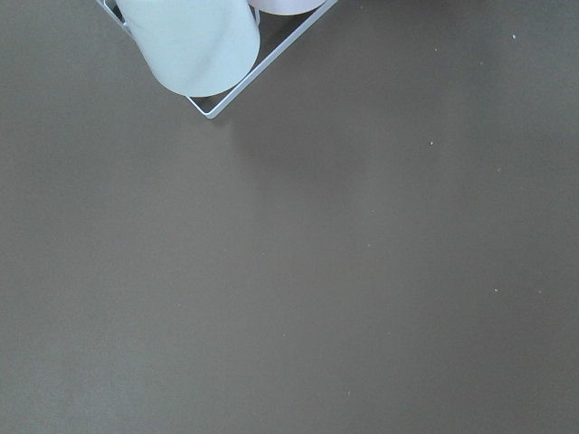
Input: Estimate how far from the lens point <93, 99> is.
Output: 14.3 in
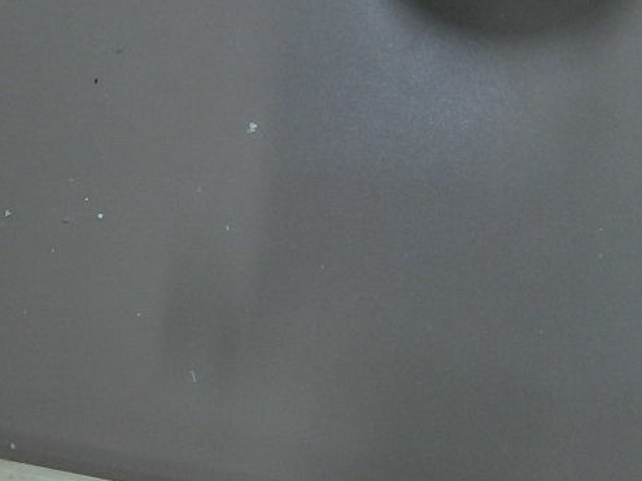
Input: Estimate how far from the lens point <22, 355> is.
Output: 12.0 in
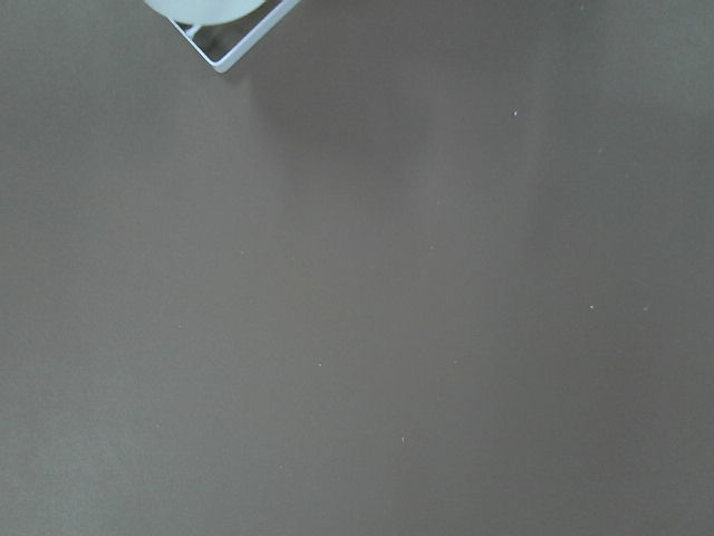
Input: Estimate how far from the lens point <357, 190> is.
Output: 13.0 in
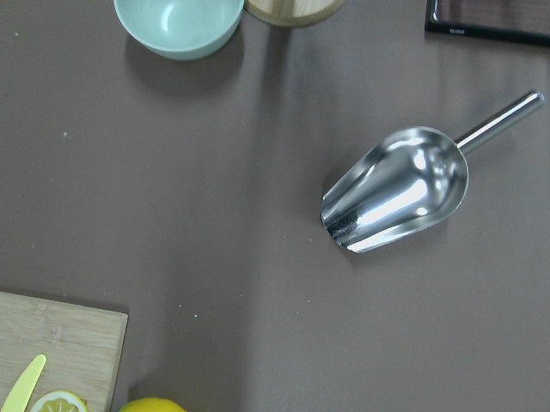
Input: Estimate how far from the lens point <507, 280> is.
Output: 16.2 in
